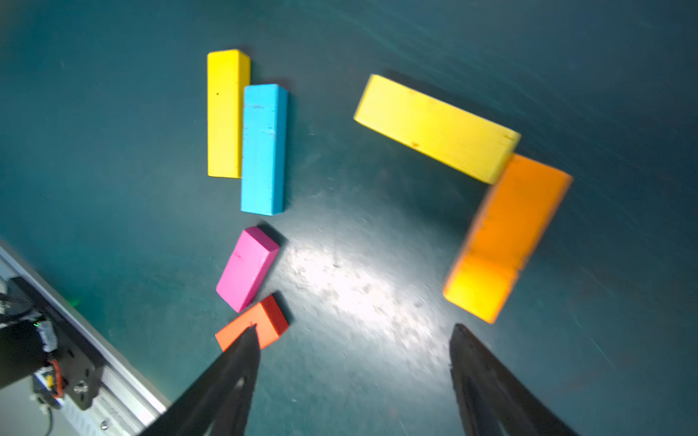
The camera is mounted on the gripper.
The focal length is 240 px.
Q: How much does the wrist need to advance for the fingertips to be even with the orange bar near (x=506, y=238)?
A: 5.4 cm
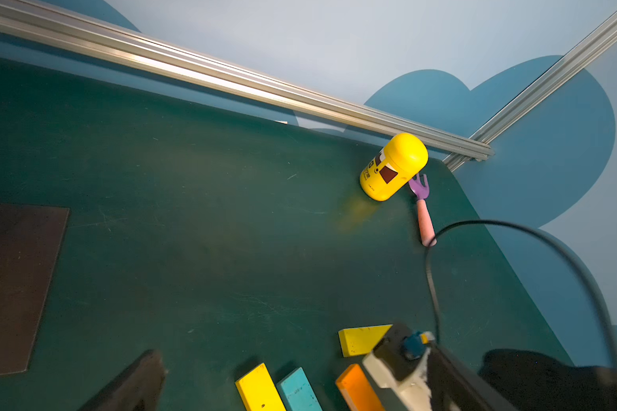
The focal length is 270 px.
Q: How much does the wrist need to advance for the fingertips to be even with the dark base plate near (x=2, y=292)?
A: 9.7 cm
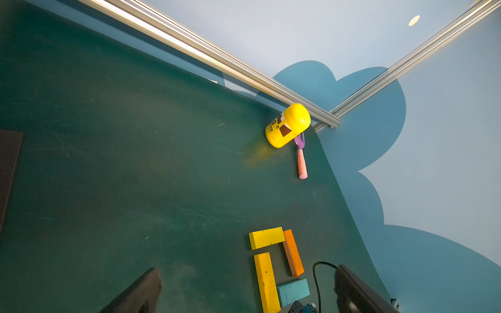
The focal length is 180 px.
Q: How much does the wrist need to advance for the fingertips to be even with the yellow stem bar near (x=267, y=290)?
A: 11.4 cm
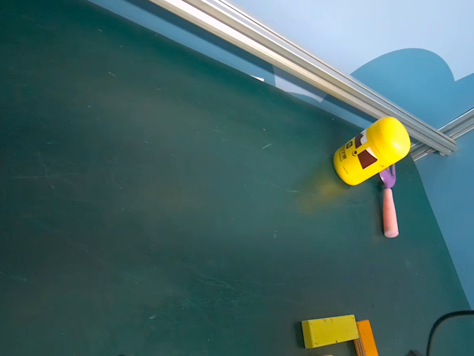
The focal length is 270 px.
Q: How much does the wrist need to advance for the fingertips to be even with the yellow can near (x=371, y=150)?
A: 34.8 cm
